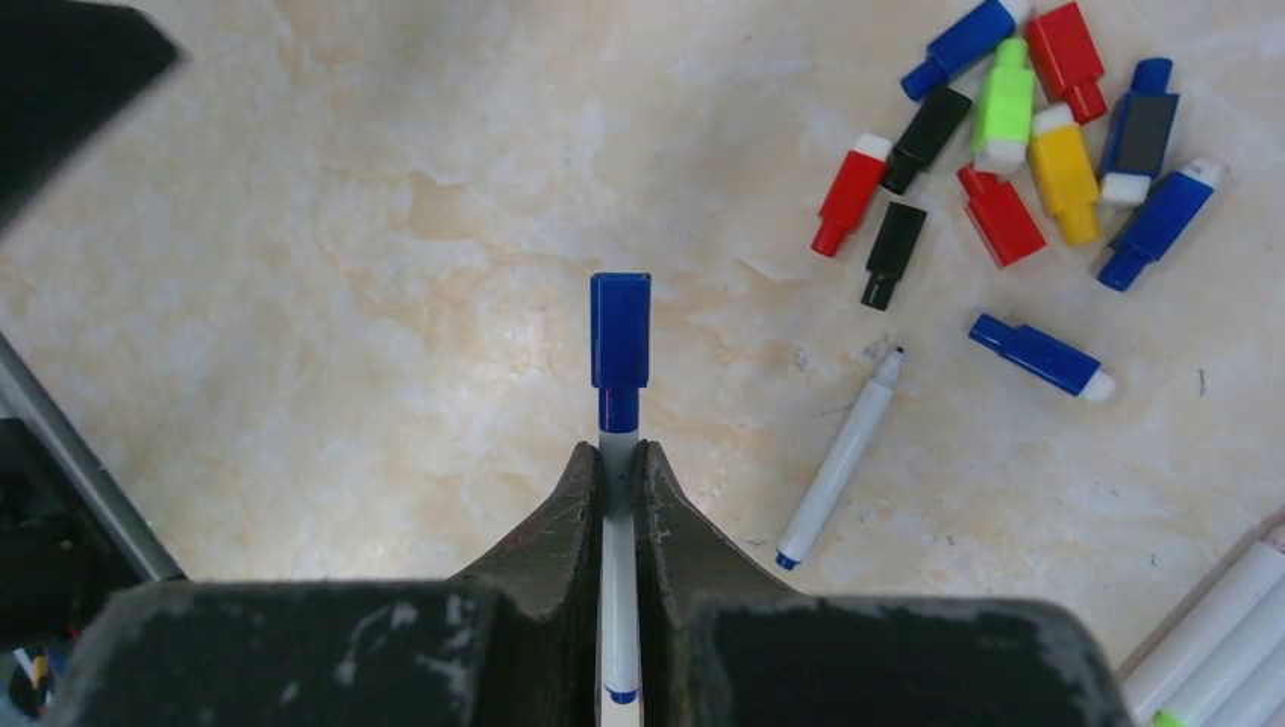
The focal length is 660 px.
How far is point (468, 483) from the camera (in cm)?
27.9
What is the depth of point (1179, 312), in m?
0.191
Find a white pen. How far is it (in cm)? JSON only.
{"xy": [800, 536], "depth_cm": 22.5}
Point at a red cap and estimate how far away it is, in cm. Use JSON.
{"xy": [1009, 234], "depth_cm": 19.6}
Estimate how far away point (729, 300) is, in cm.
23.8
